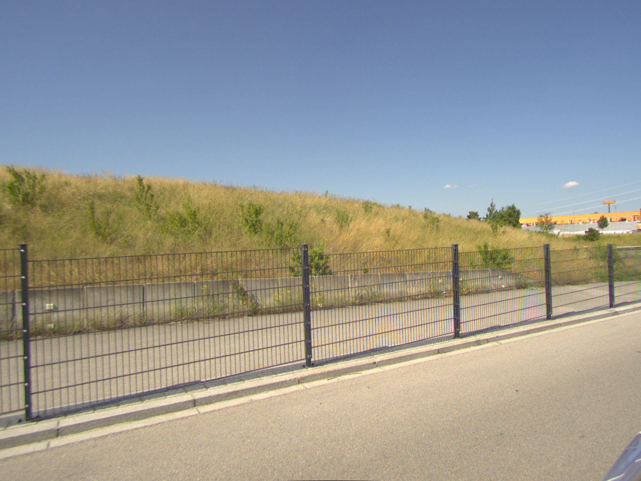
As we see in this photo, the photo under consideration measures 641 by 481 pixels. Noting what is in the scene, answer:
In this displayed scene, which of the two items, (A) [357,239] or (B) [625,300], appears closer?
(B) [625,300]

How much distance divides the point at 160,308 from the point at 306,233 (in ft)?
34.2

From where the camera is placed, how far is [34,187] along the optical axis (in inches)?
592

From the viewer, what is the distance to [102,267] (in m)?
11.4

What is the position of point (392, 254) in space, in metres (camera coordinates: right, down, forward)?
(3.17, 0.61, 17.45)

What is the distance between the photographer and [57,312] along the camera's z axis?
7.30 m

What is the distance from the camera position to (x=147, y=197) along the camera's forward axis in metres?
17.2

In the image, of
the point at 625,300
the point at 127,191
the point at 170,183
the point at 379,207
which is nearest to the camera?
the point at 625,300

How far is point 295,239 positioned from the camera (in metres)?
17.3

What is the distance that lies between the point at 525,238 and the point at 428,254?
10826 mm

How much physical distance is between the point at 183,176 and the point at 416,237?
14.5 meters

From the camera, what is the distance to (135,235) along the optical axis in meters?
13.7

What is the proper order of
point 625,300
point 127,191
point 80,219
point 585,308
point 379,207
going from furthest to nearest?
point 379,207, point 127,191, point 80,219, point 625,300, point 585,308

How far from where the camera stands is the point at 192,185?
20913mm

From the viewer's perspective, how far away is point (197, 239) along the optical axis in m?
14.4

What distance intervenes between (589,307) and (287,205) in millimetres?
14458

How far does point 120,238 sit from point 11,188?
4627mm

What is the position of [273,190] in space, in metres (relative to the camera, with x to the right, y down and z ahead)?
(-3.06, -3.19, 26.36)

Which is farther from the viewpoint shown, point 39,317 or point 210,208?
point 210,208

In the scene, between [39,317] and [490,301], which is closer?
[39,317]

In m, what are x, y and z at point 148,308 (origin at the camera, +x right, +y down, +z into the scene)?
(-3.42, 1.31, 8.06)

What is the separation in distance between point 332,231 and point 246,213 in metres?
3.83

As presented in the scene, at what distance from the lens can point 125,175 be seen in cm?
2342
